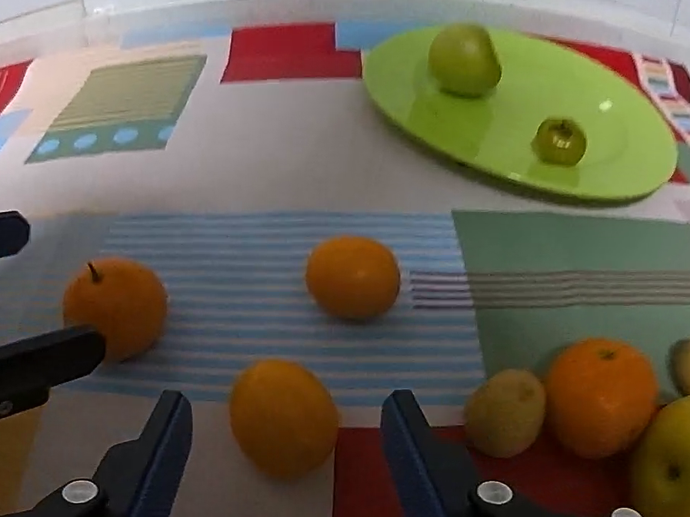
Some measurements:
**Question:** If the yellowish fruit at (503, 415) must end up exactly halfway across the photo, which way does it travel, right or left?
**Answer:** Left.

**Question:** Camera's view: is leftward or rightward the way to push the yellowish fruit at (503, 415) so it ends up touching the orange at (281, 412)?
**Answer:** Leftward.

